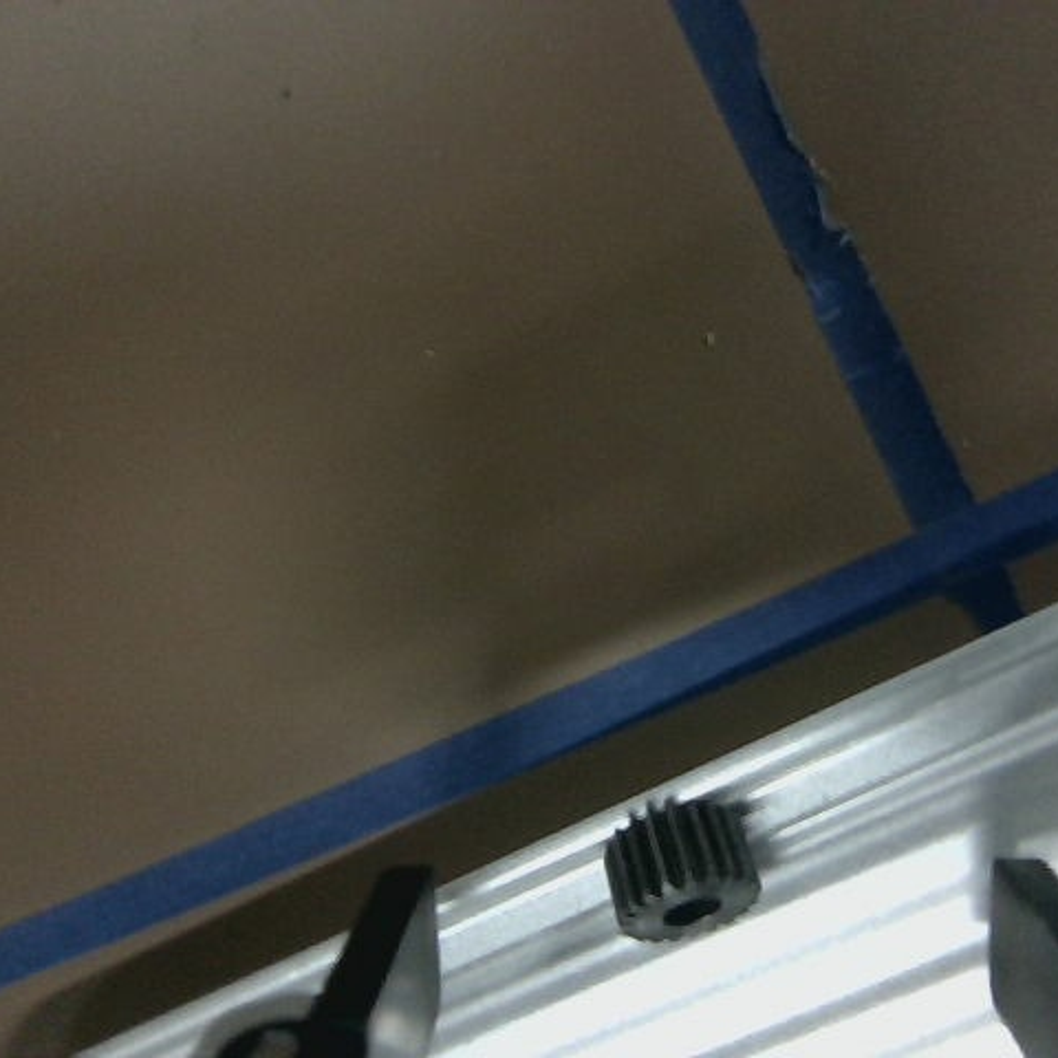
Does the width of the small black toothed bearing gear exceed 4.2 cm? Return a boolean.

false

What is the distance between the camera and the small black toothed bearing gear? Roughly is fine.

Somewhere near 15 cm.

